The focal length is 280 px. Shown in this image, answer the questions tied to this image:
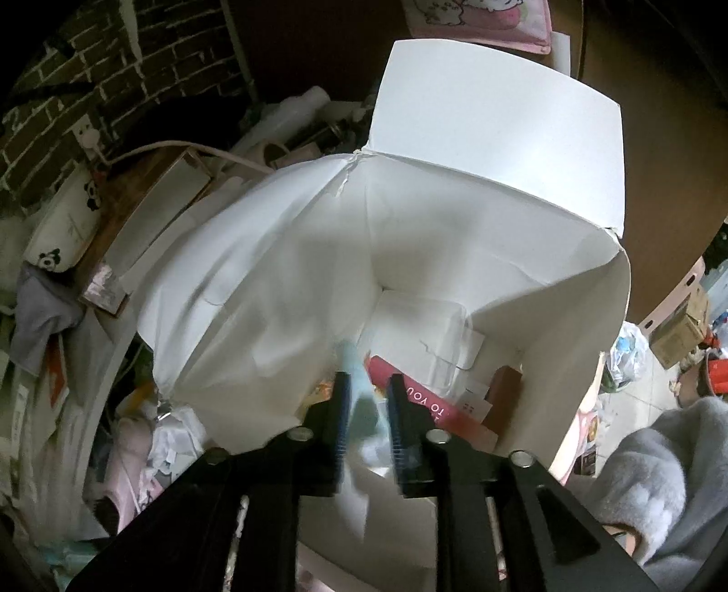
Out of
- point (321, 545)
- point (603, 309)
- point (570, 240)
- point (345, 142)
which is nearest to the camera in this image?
point (603, 309)

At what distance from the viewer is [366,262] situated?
0.200m

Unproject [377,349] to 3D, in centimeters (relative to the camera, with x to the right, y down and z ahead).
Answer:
(1.1, 3.1, 22.9)

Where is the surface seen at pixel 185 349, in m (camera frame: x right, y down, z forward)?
(-0.070, 0.015, 0.094)

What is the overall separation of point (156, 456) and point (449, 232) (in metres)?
0.320

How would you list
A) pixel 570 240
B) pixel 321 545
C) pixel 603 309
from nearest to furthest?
1. pixel 603 309
2. pixel 570 240
3. pixel 321 545

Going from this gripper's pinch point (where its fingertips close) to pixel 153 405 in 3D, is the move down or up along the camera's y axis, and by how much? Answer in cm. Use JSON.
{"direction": "down", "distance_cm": 6.0}

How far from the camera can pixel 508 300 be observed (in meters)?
0.180

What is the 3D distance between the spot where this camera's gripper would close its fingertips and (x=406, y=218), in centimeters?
9.7

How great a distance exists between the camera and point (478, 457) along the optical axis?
69 mm

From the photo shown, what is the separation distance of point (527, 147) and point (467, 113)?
32 mm

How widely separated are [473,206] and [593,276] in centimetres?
7.8

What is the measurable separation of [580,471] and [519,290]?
170mm

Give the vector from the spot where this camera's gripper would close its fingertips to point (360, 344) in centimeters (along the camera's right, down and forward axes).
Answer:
(-0.2, -0.6, 10.3)

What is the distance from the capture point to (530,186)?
104 mm

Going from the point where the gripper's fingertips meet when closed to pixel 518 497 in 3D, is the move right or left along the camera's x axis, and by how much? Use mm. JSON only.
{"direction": "right", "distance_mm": 41}

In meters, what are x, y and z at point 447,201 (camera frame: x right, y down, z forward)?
(0.044, -0.057, 0.134)

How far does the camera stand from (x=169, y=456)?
0.196 metres

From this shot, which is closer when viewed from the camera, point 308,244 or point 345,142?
point 308,244

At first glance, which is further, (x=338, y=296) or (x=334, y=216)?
(x=338, y=296)

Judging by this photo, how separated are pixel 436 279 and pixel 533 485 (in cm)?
16.3

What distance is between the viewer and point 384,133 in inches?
4.70

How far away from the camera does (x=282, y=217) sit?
116 millimetres

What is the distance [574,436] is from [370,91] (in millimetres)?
477

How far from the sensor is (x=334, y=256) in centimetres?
15.5

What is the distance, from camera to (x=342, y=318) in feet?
0.647

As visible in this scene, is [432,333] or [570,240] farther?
[432,333]
